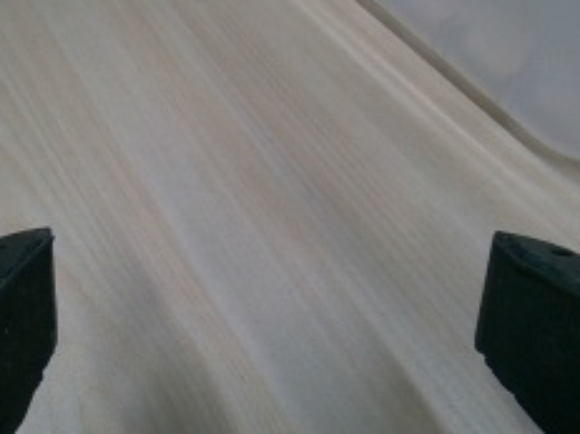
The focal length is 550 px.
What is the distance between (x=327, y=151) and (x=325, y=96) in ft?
0.07

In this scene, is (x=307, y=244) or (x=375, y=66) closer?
(x=307, y=244)

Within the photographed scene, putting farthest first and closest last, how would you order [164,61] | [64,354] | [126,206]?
[164,61] > [126,206] > [64,354]

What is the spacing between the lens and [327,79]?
6.69 inches

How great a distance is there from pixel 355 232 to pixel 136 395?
67mm

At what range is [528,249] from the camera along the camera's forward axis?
83mm

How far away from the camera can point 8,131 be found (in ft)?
0.50

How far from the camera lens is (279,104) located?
6.45 inches

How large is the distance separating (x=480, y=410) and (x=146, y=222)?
89 mm

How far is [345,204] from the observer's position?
14.7cm

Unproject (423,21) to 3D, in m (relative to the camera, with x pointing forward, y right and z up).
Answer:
(0.167, 0.038, 0.057)

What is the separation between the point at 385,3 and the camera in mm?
177

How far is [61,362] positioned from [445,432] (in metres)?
0.09

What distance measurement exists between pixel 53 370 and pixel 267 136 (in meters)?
0.08

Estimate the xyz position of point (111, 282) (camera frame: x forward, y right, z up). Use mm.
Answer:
(132, -44, -16)

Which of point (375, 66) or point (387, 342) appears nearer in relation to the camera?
point (387, 342)

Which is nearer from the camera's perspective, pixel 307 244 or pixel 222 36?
pixel 307 244

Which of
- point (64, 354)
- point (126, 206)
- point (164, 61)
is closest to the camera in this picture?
point (64, 354)

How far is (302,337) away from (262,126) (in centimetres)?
6.3

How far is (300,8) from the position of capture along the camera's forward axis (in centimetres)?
18.6

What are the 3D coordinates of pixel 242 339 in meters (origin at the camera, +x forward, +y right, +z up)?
(0.127, -0.011, -0.029)

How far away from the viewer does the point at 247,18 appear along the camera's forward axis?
18.2cm

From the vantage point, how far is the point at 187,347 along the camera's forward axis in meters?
0.12
